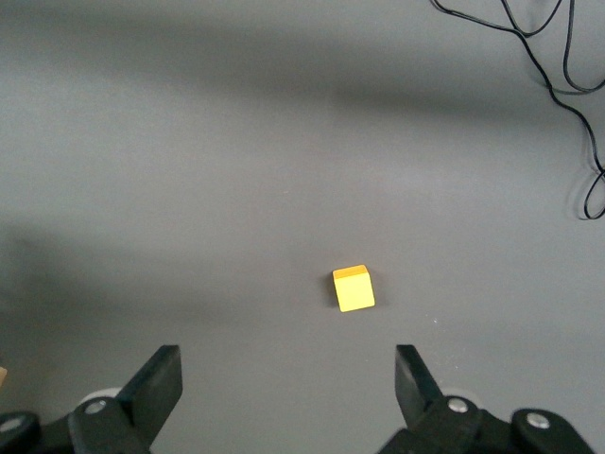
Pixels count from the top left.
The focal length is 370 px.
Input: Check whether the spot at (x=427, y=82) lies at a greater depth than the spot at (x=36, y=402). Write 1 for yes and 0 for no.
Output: 0
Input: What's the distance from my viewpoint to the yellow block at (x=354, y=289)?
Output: It's 0.518 m away.
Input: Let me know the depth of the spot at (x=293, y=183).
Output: Maybe 0.548 m.
